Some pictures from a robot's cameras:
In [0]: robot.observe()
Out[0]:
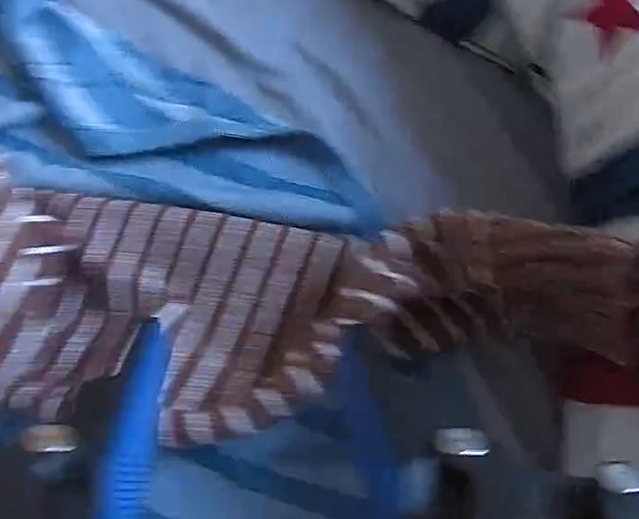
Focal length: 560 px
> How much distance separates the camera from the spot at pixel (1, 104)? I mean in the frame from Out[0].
27.7 centimetres
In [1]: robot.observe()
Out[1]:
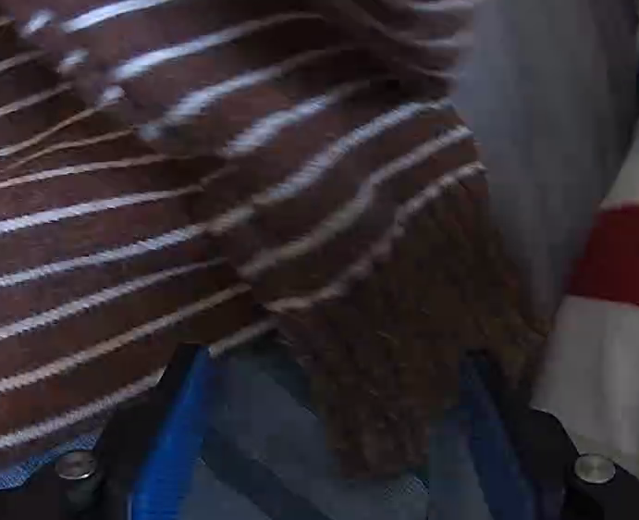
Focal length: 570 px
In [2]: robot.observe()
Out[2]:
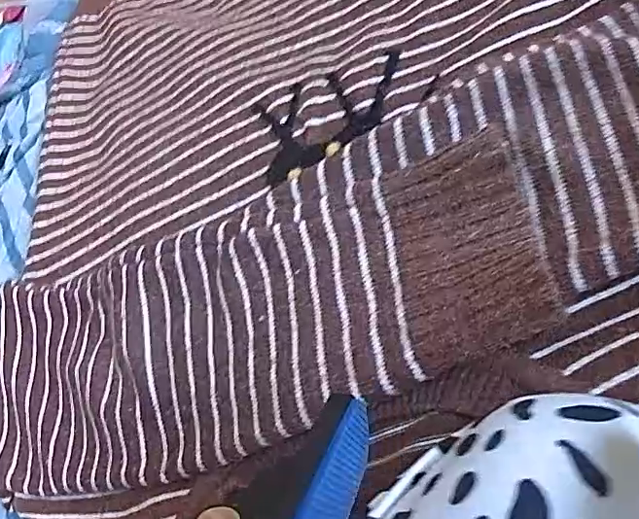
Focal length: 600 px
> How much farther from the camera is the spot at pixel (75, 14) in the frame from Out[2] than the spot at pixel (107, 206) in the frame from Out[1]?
37.9 centimetres
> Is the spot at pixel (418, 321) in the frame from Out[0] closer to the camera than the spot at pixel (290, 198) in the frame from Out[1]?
nope
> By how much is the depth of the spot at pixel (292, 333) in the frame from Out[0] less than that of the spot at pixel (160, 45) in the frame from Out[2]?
18.1 centimetres
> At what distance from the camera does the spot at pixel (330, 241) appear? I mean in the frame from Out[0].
26.1 centimetres
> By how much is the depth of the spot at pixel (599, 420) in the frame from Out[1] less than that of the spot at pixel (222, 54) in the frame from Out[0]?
16.7 centimetres
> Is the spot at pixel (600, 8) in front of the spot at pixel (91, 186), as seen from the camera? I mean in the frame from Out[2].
yep
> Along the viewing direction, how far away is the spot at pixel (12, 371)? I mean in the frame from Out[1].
12.6 centimetres
